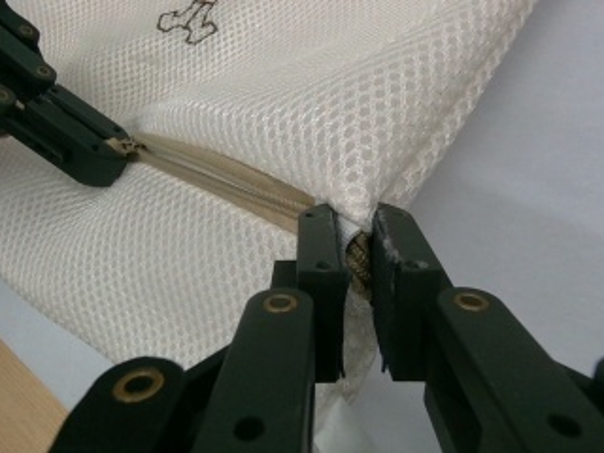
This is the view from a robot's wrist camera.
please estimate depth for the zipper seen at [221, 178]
roughly 6.6 in
